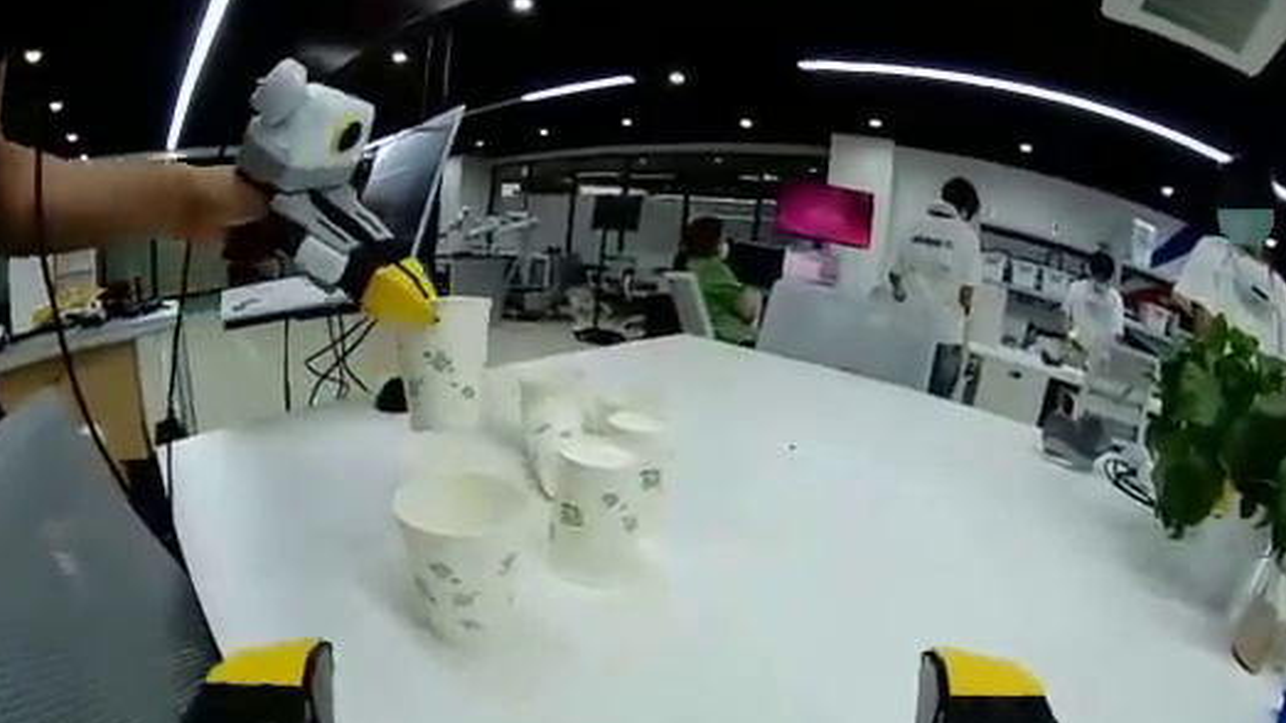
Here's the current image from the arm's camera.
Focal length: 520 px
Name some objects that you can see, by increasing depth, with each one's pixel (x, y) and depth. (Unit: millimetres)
1. black monitor: [402, 183], 672 mm
2. gray mesh chair: [896, 352], 1068 mm
3. gray mesh chair: [684, 288], 2169 mm
4. pink monitor screen: [812, 210], 2804 mm
5. black monitor: [611, 212], 4482 mm

